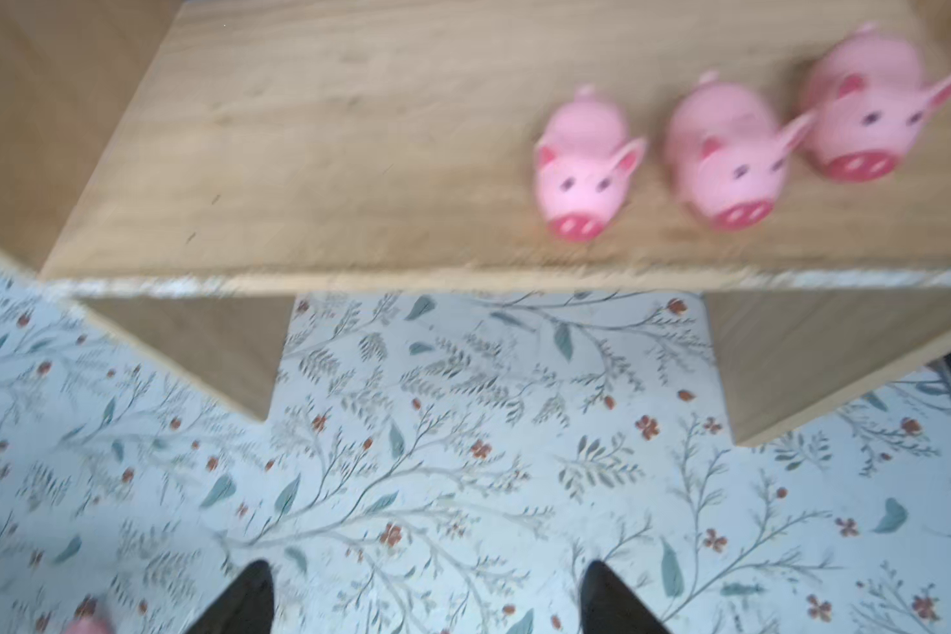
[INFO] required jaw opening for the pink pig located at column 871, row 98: 3.8 cm
